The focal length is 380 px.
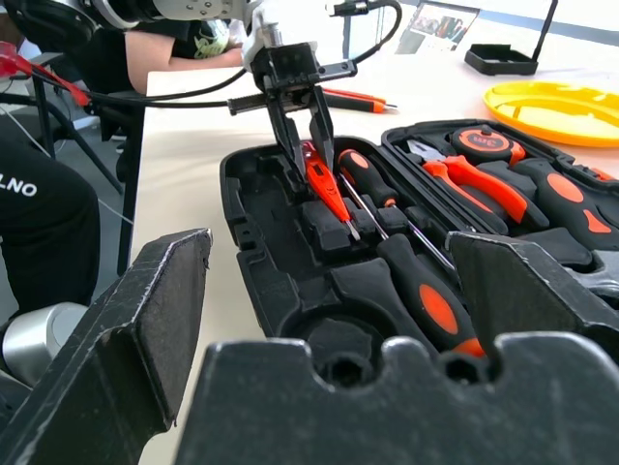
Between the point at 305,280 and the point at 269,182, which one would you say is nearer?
the point at 305,280

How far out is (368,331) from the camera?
0.193 metres

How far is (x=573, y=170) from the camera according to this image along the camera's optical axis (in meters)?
0.304

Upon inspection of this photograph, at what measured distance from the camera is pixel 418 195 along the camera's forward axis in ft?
0.924

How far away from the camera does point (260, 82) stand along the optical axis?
0.991 feet

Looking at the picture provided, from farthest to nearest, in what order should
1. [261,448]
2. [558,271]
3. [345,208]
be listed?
[345,208]
[558,271]
[261,448]

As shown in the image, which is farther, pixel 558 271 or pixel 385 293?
pixel 385 293

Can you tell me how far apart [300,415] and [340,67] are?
308 millimetres

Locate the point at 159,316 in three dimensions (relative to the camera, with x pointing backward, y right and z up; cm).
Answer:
(-6.5, -2.5, -1.4)

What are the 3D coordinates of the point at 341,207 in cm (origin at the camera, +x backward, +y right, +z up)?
(-26.4, 2.5, 1.7)

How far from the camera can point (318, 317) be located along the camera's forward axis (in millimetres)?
200

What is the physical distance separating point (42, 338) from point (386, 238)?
30.2 cm

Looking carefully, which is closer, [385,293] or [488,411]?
[488,411]

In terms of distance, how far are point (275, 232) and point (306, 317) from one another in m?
0.088

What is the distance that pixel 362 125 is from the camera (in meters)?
0.465

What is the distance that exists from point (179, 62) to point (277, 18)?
744 millimetres

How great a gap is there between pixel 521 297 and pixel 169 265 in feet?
0.217

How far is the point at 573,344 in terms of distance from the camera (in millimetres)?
51

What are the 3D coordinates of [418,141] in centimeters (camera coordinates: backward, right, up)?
(-37.0, 10.9, 8.7)

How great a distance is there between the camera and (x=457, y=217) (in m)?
0.257

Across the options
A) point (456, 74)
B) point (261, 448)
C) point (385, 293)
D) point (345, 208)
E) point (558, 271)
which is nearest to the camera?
point (261, 448)

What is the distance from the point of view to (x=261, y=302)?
0.197 metres

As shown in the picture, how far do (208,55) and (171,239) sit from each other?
3.286 feet
